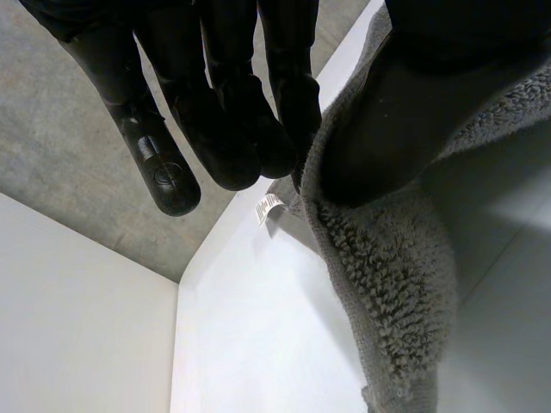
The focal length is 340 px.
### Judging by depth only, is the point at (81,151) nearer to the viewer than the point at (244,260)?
No.

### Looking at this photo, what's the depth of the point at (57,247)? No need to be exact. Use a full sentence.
The range from the camera to the point at (57,247) is 53 centimeters.

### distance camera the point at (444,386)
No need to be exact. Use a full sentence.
Looking through the camera, the point at (444,386) is about 14 centimeters away.

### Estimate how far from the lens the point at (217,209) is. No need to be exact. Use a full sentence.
The z-distance from the camera to the point at (217,209) is 67 centimeters.

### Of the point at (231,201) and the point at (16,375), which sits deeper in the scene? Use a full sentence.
Between the point at (231,201) and the point at (16,375), the object deeper in the scene is the point at (231,201).

